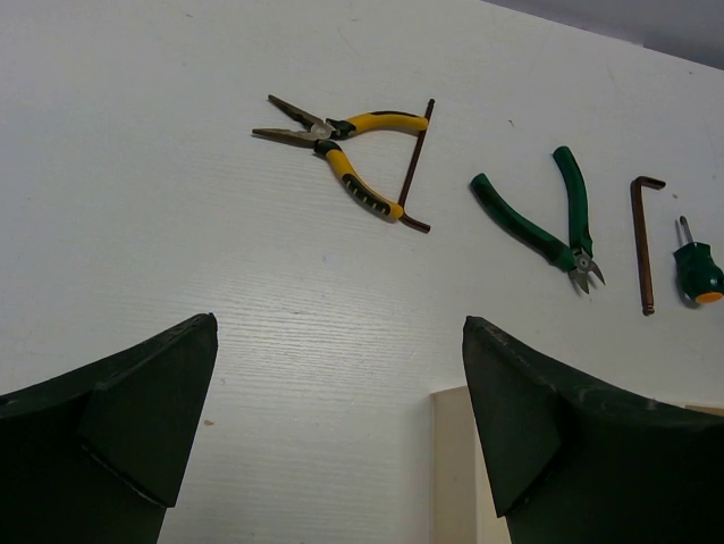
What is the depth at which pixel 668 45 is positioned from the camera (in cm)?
59.8

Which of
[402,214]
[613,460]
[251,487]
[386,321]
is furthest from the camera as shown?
[402,214]

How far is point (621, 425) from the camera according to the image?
0.06 meters

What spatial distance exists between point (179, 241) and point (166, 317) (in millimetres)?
62

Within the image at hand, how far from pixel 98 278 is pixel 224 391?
12.5cm

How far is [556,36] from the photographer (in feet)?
1.78

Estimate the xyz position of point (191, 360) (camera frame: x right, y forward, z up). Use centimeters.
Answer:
(-4.9, 12.7, -2.6)

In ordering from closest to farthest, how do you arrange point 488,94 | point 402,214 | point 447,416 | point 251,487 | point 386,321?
1. point 251,487
2. point 447,416
3. point 386,321
4. point 402,214
5. point 488,94

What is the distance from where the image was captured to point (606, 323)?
422 millimetres

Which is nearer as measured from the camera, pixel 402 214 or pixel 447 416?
pixel 447 416

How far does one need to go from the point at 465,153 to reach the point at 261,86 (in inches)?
8.17

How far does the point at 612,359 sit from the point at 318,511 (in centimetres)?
29.3

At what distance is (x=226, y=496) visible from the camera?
0.30 meters

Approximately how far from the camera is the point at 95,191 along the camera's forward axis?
1.131 feet

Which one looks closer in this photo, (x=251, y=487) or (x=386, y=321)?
(x=251, y=487)

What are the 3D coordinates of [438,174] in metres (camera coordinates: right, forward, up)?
(0.073, 0.430, 0.094)

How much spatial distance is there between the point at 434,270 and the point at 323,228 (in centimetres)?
10.3

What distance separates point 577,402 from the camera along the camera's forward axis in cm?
7.6

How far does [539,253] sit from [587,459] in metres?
0.39

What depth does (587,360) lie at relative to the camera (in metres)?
0.40

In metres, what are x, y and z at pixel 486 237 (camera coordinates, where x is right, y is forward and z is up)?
(0.116, 0.420, 0.032)

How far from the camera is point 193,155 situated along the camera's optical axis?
375mm

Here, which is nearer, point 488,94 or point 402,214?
point 402,214
